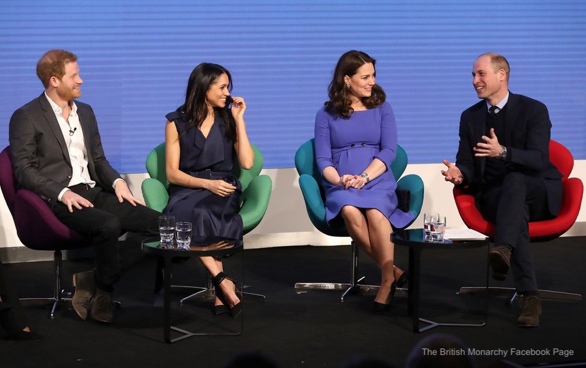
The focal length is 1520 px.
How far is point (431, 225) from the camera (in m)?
7.195
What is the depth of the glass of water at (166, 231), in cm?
701.6
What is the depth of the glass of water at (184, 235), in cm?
689.5
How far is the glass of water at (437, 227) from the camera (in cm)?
714.5
